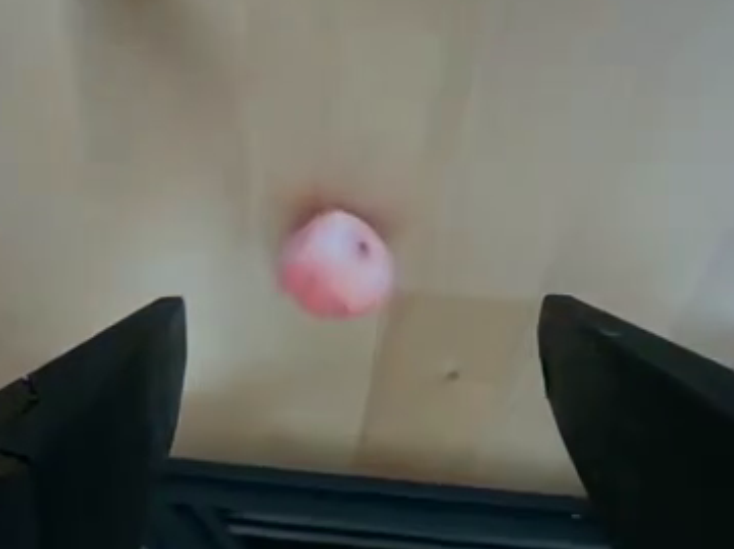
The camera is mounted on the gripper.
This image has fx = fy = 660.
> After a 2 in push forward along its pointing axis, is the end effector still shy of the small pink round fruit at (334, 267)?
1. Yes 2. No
1
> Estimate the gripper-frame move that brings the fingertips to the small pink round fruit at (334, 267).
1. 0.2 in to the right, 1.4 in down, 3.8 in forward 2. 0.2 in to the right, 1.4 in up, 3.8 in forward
1
